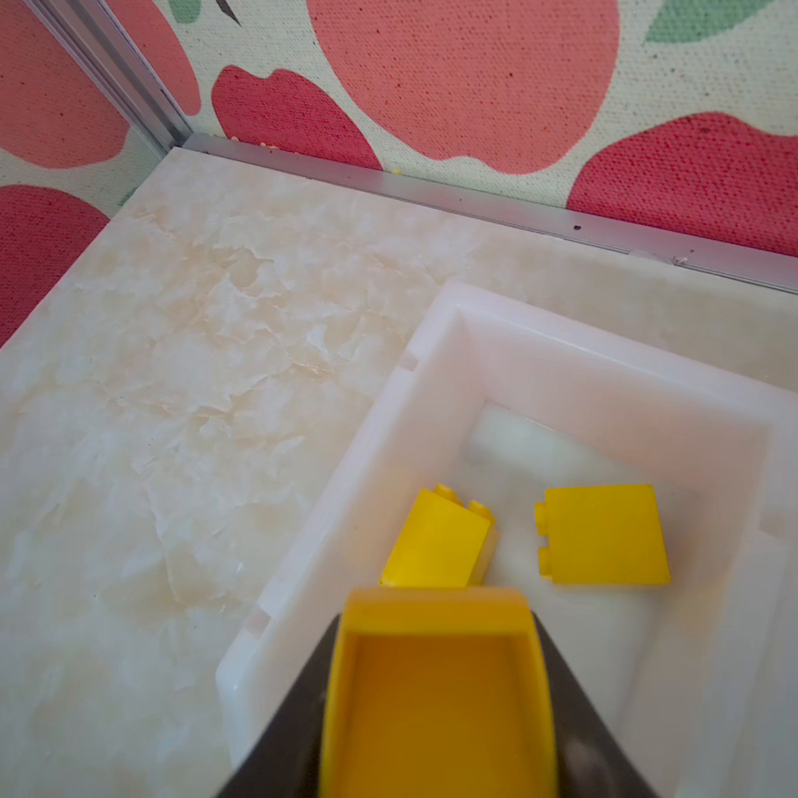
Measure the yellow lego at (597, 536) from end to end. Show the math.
True size ≈ 3.9 cm
Opposite edges: (548, 539), (661, 533)
Size in pixels = sqrt((661 - 548)^2 + (539 - 533)^2) = 113 px
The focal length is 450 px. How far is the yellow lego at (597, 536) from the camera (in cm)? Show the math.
Distance = focal length * true size / size in pixels = 450 * 3.9 / 113 = 15.5 cm
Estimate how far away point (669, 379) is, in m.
0.132
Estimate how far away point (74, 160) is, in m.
0.411
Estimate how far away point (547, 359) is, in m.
0.155
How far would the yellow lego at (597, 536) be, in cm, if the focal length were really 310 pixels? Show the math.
Distance = focal length * true size / size in pixels = 310 * 3.9 / 113 = 10.7 cm
